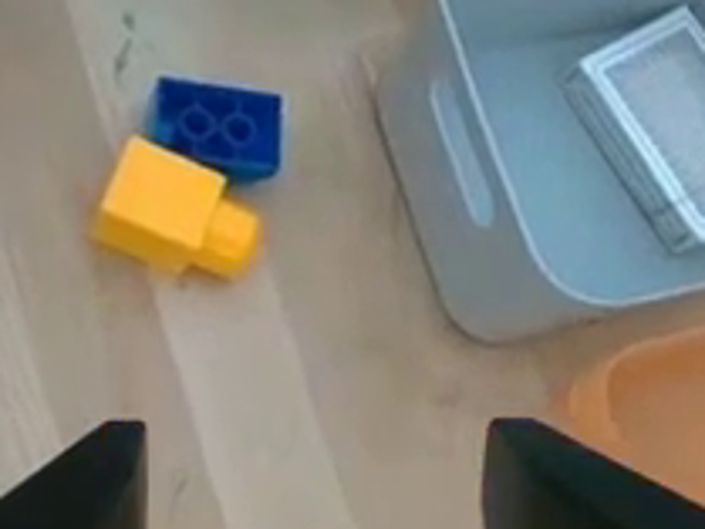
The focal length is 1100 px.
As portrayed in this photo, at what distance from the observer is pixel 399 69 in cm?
42.5

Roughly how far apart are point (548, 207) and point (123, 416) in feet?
0.648

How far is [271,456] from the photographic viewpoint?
39.1cm

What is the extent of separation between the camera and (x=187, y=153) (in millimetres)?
393

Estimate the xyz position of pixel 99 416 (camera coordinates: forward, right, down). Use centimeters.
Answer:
(37.4, -8.9, 5.3)

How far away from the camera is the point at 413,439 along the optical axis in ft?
1.356

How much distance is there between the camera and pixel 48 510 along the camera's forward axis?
7.9 cm

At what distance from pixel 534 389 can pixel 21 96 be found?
228mm

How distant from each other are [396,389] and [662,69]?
18.6cm

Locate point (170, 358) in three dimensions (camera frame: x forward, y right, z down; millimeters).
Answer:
(389, -67, 34)

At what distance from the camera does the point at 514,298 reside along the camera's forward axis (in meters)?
0.387

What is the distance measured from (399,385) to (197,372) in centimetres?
7.8

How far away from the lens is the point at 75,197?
0.396 metres

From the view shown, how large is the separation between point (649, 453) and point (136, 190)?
22.5 centimetres

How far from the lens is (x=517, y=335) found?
0.419 meters

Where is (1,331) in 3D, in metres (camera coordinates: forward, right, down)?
(0.371, -0.124, 0.024)

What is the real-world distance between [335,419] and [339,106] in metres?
0.129

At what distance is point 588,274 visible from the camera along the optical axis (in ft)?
1.509
